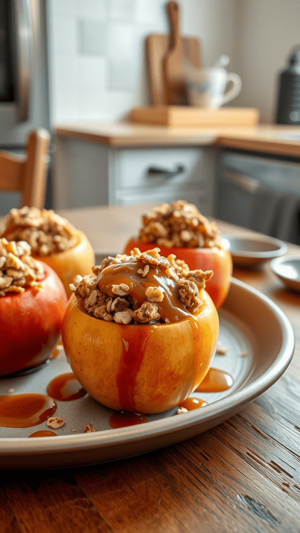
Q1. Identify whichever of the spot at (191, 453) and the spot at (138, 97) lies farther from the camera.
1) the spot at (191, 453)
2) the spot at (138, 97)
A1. 2) the spot at (138, 97)

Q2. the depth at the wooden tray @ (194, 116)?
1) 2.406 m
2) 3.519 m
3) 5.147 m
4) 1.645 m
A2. 4) 1.645 m

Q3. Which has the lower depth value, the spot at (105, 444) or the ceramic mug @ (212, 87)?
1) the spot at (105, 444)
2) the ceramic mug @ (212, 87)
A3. 1) the spot at (105, 444)

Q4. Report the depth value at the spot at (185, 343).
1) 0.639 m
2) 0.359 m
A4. 1) 0.639 m

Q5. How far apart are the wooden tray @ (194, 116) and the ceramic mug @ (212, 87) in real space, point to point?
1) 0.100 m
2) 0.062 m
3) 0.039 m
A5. 1) 0.100 m

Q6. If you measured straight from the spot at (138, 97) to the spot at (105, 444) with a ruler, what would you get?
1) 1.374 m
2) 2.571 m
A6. 1) 1.374 m

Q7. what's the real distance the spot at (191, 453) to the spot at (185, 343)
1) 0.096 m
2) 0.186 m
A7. 1) 0.096 m

